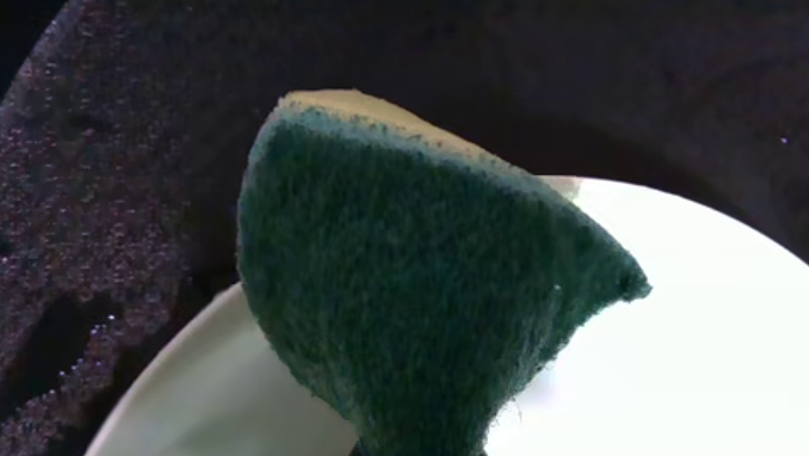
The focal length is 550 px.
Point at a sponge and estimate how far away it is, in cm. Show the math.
Location: (413, 300)
Opposite edges: (238, 205), (505, 404)
Apparent span = sqrt((505 - 238)^2 + (404 - 205)^2) = 333 px
Physical span: about 4.7 cm
Depth = focal length * physical span / apparent span = 550 * 4.7 / 333 = 7.8 cm
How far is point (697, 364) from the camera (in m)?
0.123
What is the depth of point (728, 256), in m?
0.118
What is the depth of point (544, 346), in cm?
7.8
